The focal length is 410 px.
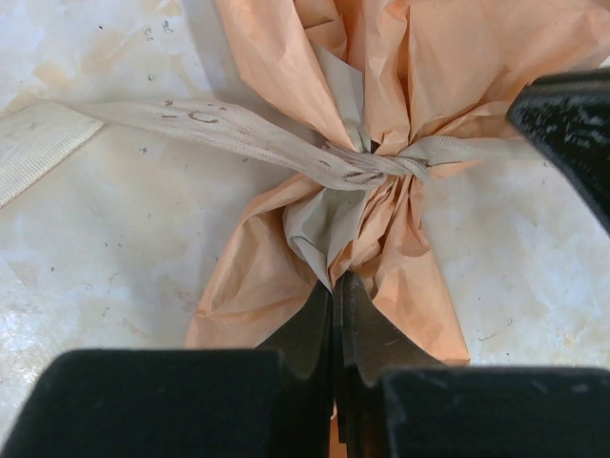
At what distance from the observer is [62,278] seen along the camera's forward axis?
0.494ft

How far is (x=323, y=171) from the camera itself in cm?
13.0

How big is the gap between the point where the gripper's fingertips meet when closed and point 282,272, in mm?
21

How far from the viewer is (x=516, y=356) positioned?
0.638ft

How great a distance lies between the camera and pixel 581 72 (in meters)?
0.113

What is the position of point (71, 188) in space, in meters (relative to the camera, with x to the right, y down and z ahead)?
(-0.081, -0.014, 0.149)

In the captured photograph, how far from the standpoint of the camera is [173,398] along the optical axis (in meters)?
0.033

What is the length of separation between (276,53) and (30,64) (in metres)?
0.085

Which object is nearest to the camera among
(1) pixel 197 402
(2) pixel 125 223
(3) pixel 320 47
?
(1) pixel 197 402

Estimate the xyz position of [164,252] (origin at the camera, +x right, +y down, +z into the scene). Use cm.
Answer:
(-5.2, 0.9, 15.7)

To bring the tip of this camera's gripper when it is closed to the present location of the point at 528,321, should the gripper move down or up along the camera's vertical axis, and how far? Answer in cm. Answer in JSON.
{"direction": "down", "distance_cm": 2.6}

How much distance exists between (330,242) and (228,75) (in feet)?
0.250

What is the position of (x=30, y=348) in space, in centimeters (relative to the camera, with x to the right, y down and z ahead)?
(-9.5, 4.1, 15.0)

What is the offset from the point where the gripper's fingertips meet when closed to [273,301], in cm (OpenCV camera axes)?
(-2.4, 0.7, 0.2)

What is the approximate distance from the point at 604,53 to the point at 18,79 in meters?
0.199

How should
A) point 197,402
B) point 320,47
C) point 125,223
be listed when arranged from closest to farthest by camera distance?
point 197,402 → point 320,47 → point 125,223

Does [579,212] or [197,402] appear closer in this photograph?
[197,402]

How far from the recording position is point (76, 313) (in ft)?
0.500

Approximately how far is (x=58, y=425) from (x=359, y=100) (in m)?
0.116

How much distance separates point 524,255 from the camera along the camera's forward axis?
19.2cm

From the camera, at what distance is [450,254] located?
7.21 inches

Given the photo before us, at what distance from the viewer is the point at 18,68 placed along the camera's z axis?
0.144 metres

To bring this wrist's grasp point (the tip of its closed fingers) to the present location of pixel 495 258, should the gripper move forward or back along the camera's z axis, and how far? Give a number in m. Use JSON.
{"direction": "forward", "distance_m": 0.040}

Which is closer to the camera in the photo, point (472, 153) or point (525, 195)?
point (472, 153)

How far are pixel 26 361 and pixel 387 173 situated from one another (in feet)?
0.458

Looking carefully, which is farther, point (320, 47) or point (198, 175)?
point (198, 175)

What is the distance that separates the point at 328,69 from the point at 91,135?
0.086 meters
